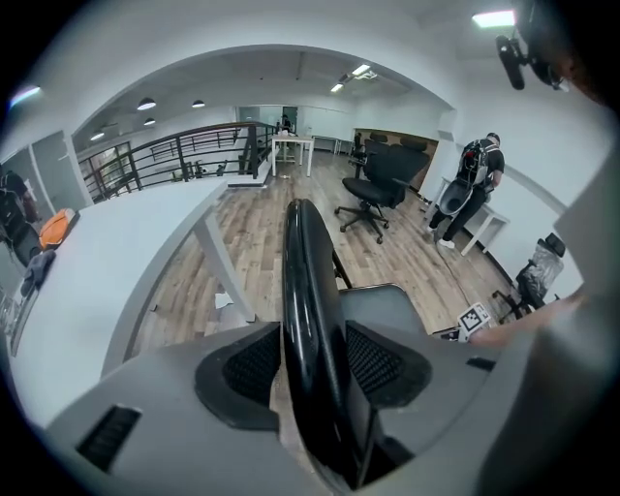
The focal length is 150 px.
Depth comparison of point 254,311 and point 381,238: the farther is point 381,238.
With point 438,253 set to zero depth, point 235,200 sits at 0.4 metres.
In this photo, of point 377,123 and point 285,179, the more distant one is point 377,123.
Straight-line distance, point 254,311 to point 438,253: 2.0 metres.
By my estimate, point 199,309 is 0.8 metres from the camera.
The distance of point 285,179 from point 199,309 is about 2.6 metres.
